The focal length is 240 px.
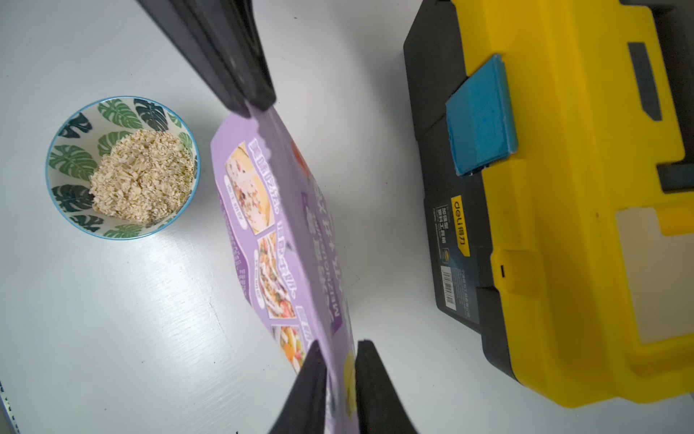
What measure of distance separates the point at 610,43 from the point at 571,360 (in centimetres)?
18.1

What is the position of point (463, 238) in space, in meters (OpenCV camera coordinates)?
(0.117, 0.022, 0.232)

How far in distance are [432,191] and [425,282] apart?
0.10m

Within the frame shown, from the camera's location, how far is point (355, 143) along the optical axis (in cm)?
30.9

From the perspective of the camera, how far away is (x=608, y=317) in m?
0.13

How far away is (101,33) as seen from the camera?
0.28m

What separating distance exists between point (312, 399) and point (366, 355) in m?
0.02

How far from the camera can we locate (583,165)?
136 mm

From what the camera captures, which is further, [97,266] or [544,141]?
[97,266]

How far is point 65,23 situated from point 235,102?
1.259 feet

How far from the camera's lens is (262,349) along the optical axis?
26.8cm

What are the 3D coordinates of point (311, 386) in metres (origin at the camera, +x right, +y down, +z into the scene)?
(-0.008, 0.046, 0.069)

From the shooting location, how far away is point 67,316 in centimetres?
24.4

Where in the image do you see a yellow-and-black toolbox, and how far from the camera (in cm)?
[563,188], 13.9 cm

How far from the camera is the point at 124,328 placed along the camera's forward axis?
251 mm

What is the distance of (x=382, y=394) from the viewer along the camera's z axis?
0.07 m

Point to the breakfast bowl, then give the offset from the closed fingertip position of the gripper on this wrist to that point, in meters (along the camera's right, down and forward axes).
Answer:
(71, 157), offset (-0.245, -0.098, 0.125)

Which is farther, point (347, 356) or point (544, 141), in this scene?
point (544, 141)

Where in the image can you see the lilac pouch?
[270,233]

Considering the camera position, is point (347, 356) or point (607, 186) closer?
point (347, 356)
